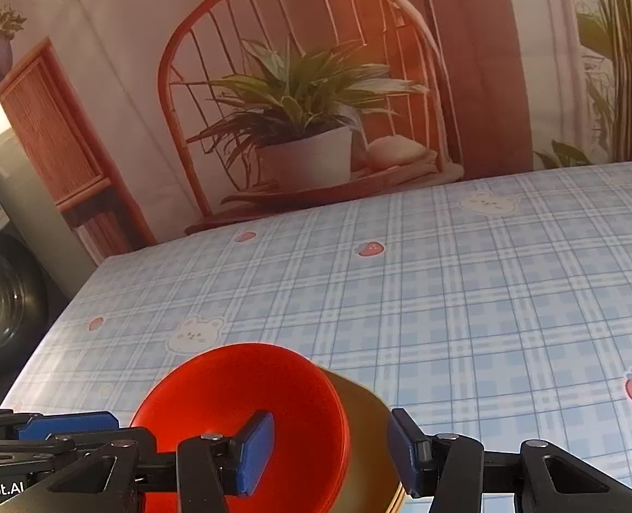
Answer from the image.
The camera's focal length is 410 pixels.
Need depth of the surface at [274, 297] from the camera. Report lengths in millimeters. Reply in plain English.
I'd estimate 384 millimetres.
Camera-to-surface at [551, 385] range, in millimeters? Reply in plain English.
Roughly 214 millimetres.
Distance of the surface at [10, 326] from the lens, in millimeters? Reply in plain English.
Its depth is about 1096 millimetres.
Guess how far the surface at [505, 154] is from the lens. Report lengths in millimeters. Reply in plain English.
I'd say 550 millimetres.
